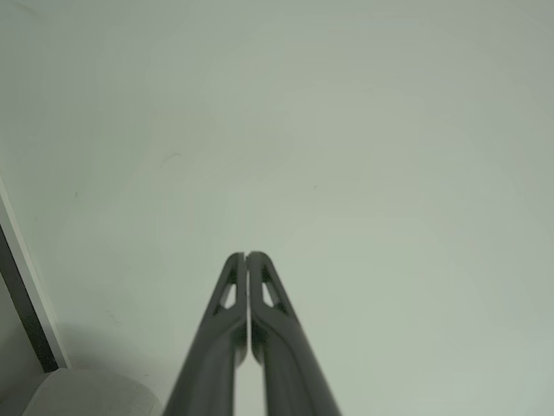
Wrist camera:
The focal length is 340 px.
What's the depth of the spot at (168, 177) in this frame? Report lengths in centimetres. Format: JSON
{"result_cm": 58}

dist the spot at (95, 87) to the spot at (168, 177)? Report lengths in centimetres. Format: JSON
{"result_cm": 17}

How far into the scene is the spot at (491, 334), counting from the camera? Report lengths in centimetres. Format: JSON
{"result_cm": 75}

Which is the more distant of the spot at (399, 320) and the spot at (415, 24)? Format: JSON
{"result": "spot at (399, 320)"}

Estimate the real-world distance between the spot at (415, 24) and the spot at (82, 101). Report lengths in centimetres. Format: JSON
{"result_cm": 50}

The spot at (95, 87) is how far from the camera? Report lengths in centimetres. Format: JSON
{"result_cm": 51}

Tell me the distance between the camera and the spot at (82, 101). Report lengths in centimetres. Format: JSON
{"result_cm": 52}

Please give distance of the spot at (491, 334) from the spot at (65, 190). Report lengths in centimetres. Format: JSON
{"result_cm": 90}

